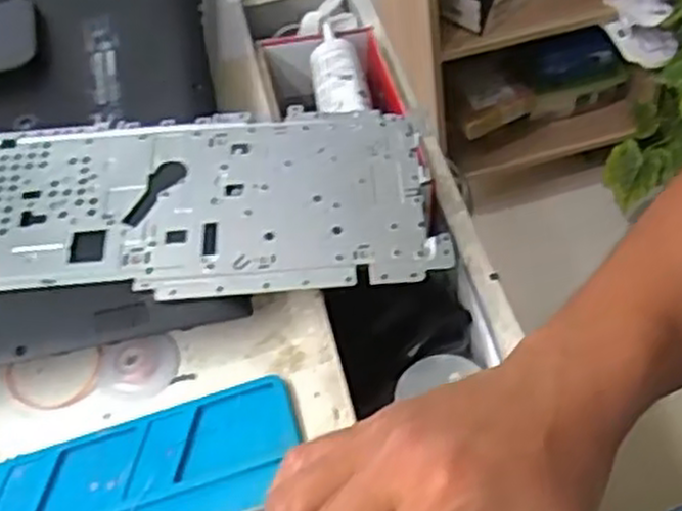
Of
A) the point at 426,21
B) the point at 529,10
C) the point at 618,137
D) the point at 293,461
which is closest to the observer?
the point at 293,461

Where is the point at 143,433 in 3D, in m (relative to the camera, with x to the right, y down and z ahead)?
(-0.101, 0.092, 0.413)

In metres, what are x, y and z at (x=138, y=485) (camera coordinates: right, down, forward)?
(-0.099, 0.114, 0.395)

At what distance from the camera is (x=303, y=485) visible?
0.945 feet

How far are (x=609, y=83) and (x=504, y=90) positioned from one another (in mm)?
216

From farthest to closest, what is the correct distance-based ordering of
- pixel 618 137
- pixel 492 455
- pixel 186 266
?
pixel 618 137 > pixel 186 266 > pixel 492 455

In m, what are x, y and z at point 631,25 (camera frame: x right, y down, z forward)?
(0.438, -0.347, 1.171)

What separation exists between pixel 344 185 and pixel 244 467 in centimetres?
17.1

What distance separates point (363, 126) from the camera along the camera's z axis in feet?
1.61

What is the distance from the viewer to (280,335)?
44.5 cm

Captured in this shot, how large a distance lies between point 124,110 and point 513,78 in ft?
3.08

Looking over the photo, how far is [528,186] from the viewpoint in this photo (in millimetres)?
1448

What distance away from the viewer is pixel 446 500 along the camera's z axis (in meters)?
0.26

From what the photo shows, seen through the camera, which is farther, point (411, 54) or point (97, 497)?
point (411, 54)

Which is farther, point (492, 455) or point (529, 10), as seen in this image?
point (529, 10)

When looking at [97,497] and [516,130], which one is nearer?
[97,497]

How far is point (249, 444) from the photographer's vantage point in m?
0.40

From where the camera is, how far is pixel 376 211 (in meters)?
0.45

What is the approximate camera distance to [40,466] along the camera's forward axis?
0.41 m

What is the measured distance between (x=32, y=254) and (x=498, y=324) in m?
0.26

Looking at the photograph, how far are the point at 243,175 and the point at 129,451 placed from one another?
168 millimetres

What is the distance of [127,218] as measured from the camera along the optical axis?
0.46 metres

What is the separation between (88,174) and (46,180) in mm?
25
